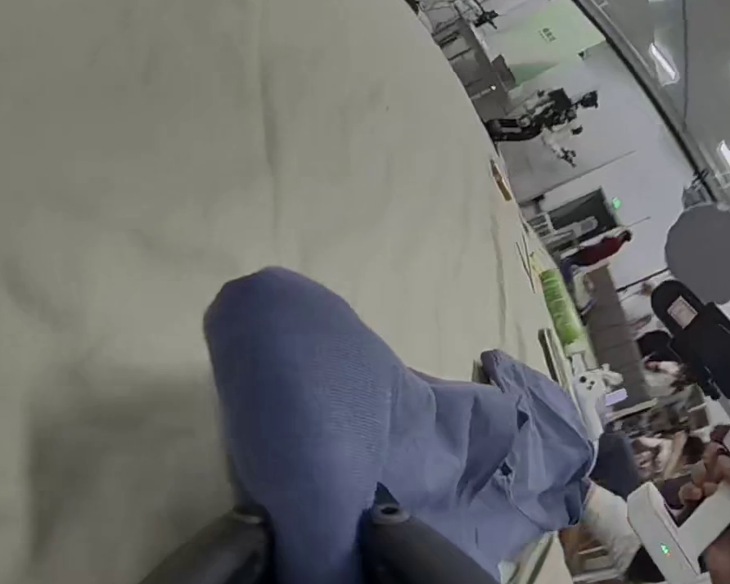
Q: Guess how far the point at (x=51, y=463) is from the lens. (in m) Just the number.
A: 0.080
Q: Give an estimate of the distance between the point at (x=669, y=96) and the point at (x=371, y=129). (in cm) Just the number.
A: 1180.4
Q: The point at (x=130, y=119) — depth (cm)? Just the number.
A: 13.4
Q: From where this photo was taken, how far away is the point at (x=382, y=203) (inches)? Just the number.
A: 11.9
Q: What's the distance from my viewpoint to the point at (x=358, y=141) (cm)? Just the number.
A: 30.9
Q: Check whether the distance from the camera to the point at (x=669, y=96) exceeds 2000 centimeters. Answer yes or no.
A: no
